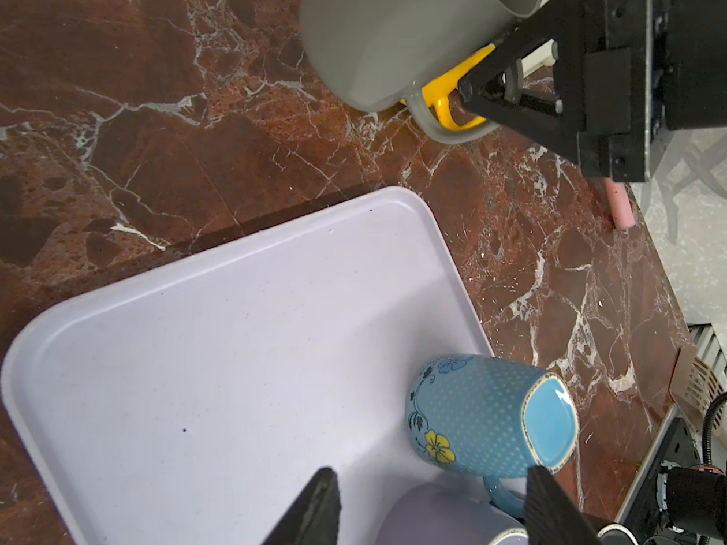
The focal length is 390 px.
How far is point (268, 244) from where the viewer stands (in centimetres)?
27.6

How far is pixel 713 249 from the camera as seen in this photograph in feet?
1.750

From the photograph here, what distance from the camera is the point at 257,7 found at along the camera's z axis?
31.0 centimetres

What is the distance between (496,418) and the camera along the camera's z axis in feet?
0.733

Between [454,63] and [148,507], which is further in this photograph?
[148,507]

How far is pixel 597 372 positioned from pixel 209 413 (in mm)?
398

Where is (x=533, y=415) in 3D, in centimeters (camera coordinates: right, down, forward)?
(10.0, 7.9, 21.5)

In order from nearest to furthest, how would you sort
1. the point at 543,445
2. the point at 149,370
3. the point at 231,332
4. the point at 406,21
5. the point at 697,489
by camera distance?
the point at 406,21 < the point at 543,445 < the point at 149,370 < the point at 231,332 < the point at 697,489

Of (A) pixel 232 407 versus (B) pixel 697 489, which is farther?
(B) pixel 697 489

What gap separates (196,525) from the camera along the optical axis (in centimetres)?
23.1

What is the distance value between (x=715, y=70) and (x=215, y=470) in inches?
11.48

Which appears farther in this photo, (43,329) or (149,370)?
(149,370)

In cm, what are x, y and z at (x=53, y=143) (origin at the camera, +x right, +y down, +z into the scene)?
(-16.2, -6.5, 24.2)

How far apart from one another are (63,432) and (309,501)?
188mm

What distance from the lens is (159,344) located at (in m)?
0.241

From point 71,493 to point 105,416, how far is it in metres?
0.032

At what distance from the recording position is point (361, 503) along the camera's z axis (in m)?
0.270

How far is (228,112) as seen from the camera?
286 millimetres

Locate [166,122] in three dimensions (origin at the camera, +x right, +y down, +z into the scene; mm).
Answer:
(-119, -87, 268)

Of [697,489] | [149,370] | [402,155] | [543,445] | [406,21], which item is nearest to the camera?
[406,21]

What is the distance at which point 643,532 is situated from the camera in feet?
1.251

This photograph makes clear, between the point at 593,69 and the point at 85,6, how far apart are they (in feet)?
0.948

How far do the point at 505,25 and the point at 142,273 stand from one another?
0.219 metres
